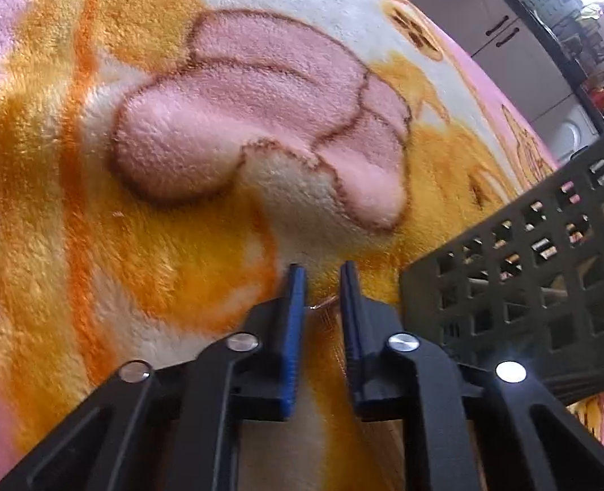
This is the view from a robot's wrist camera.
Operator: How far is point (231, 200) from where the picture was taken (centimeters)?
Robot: 11cm or so.
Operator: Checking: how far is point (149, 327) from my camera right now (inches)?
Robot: I'd say 3in.
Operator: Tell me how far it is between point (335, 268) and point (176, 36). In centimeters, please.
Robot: Estimated: 12cm.
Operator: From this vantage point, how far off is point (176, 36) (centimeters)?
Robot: Point (176, 36) sits about 13cm away.
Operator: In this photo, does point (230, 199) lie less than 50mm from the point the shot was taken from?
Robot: No
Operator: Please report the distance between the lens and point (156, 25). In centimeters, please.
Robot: I'd say 12cm.
